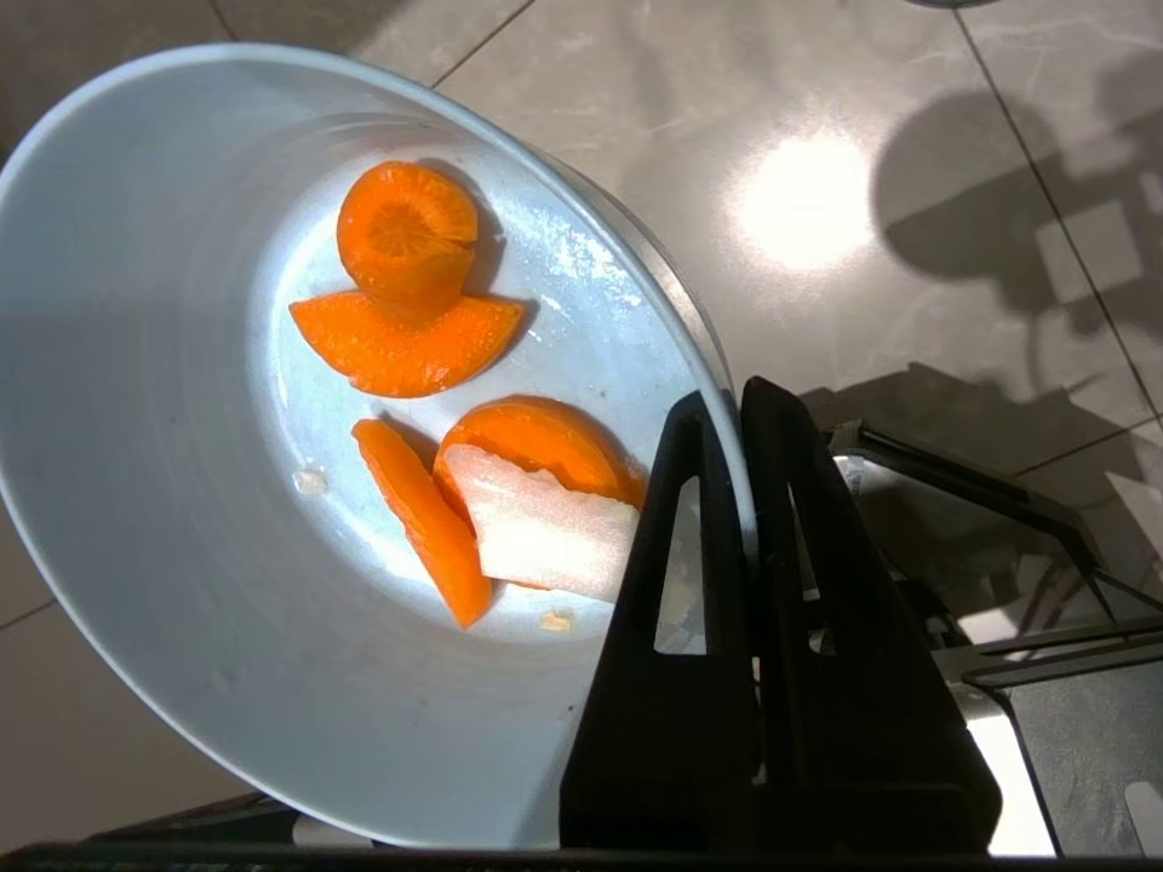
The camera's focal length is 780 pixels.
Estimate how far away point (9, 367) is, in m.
0.106
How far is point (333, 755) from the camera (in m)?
0.128
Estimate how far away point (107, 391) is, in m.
0.119
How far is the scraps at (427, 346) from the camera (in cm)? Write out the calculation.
Real size: about 3.4 cm
Endpoints: (308, 343), (506, 349)
Size in the image = sqrt((506 - 308)^2 + (349 - 343)^2) = 198 px
Depth = focal length * real size / size in the image = 780 * 3.4 / 198 = 13.4 cm
